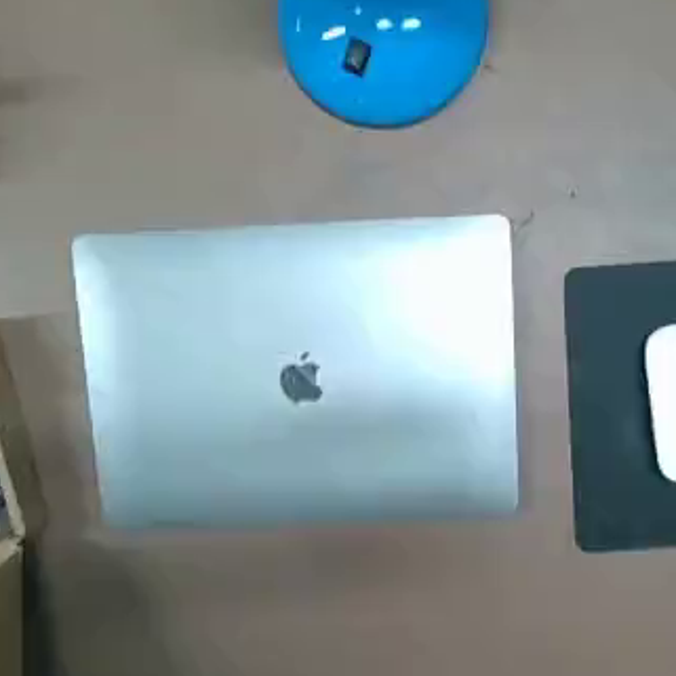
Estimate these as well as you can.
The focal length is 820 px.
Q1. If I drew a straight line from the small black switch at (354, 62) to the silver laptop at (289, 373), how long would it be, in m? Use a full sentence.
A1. Measured in 3D, the distance from the small black switch at (354, 62) to the silver laptop at (289, 373) is 0.209 metres.

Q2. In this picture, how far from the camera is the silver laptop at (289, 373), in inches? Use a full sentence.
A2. In camera coordinates, the silver laptop at (289, 373) has a depth of 22.8 inches.

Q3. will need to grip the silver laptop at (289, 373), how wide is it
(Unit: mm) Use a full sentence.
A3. The silver laptop at (289, 373) is approximately 211 millimetres in width.

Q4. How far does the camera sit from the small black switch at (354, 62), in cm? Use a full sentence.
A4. The small black switch at (354, 62) has a depth from the camera of 51.7 centimetres.

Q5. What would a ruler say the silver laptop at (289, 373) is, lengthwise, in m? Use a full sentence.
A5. In real life, the silver laptop at (289, 373) is about 0.304 metres long.

